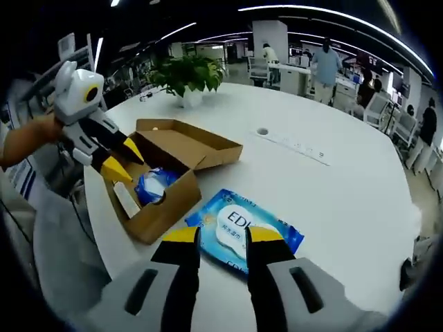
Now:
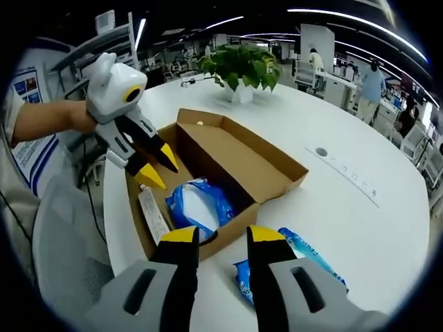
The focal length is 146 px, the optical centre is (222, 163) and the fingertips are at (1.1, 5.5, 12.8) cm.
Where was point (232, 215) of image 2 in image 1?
[175, 180]
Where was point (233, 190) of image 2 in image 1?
[178, 168]
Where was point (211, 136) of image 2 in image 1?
[163, 136]
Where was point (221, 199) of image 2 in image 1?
[171, 177]
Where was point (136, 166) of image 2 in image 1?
[100, 160]
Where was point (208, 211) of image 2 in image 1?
[163, 186]
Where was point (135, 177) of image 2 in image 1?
[101, 172]
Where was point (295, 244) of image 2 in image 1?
[234, 200]
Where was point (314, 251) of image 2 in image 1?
[252, 203]
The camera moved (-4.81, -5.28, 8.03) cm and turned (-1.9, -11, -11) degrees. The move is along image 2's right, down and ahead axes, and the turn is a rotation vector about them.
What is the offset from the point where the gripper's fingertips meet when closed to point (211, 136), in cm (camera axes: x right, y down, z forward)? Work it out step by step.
Same point in image 1: (163, 136)
Lens distortion: too large to triangulate
Depth ≈ 34.5 cm
Right of the camera = (x - centre x) × depth / focal length = (211 - 222) × 34.5 / 146 = -2.6 cm
Down from the camera = (y - centre y) × depth / focal length = (136 - 163) × 34.5 / 146 = -6.4 cm
Offset = (right, down, depth) - fingertips = (-2.6, -6.4, 34.5) - (1.1, 5.5, 12.8) = (-3.7, -11.9, 21.7) cm
Between the fingers? no
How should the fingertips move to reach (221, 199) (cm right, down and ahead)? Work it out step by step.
Same point in image 1: (171, 177)
Lens distortion: small
Corrected for the turn = (171, 177) rotated by (1.9, 11, 11) degrees = (200, 165)
Parallax in y = 165 - 199 = -34 px
Pixels from centre = 165 - 163 = 2 px
Depth = (focal length × move down - pixels from centre × move ahead) / parallax = (146 × (-5.28) - 2 × 8.03) / (-34) = (-770.88 - 16.06) / (-34) = -786.94 / (-34) = 23.1 cm
Right of the camera = (x - centre x) × depth / focal length = (221 - 222) × 23.1 / 146 = -0.2 cm
Down from the camera = (y - centre y) × depth / focal length = (199 - 163) × 23.1 / 146 = 5.7 cm
Offset = (right, down, depth) - fingertips = (-0.2, 5.7, 23.1) - (1.1, 5.5, 12.8) = (-1.3, 0.2, 10.3) cm
Between the fingers? no
